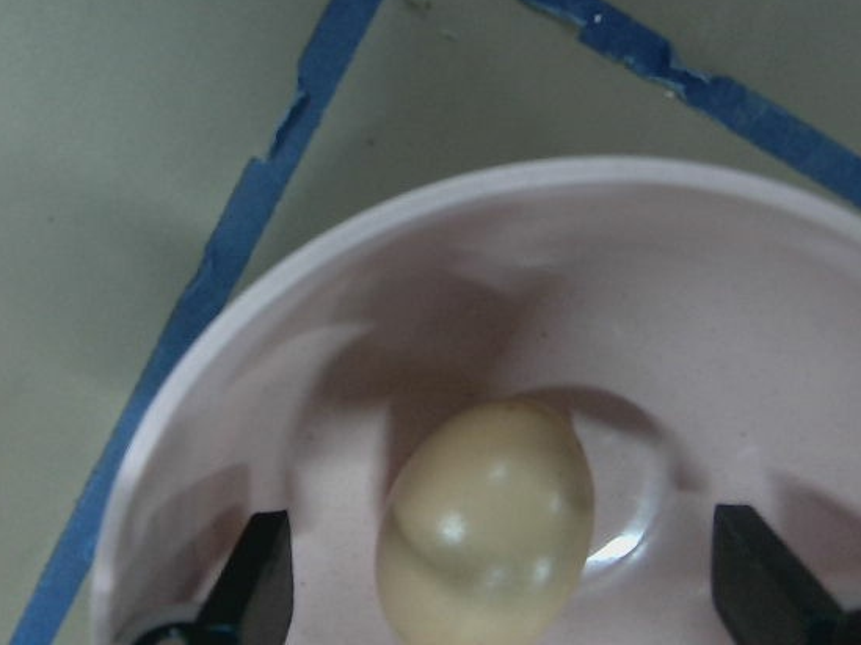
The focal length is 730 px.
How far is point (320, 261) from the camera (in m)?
0.10
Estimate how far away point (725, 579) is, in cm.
14.1
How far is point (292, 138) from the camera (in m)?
0.16
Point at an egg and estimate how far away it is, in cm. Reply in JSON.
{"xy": [486, 528], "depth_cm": 14.1}
